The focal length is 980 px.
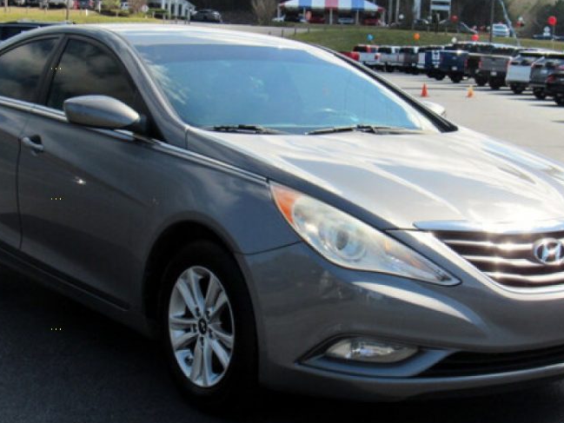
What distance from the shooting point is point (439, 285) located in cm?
363

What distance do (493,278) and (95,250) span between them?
204 centimetres

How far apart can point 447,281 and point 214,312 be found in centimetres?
102

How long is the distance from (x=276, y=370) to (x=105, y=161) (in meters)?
1.57

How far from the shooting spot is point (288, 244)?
3.76 metres

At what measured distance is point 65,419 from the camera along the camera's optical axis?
4138 mm

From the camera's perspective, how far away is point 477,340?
3.64 metres

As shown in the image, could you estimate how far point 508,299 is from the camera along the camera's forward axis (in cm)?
368

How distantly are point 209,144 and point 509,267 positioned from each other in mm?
1426

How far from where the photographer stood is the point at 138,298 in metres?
4.53

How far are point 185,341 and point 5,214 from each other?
6.12ft

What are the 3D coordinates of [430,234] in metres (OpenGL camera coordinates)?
(0.57, -0.09, -3.72)

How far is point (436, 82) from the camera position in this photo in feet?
158

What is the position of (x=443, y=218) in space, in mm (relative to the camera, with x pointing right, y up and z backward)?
(627, -27, -3789)

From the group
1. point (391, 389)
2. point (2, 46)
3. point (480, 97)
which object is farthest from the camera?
point (480, 97)

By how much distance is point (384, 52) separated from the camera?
59721mm

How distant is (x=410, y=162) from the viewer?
14.4ft

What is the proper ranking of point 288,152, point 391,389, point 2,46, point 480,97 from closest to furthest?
point 391,389 → point 288,152 → point 2,46 → point 480,97

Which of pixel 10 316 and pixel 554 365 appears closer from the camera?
pixel 554 365

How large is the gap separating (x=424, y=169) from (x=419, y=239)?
0.67m

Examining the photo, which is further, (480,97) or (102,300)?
(480,97)

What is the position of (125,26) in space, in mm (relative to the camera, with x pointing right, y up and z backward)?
(-892, 1056, -5597)
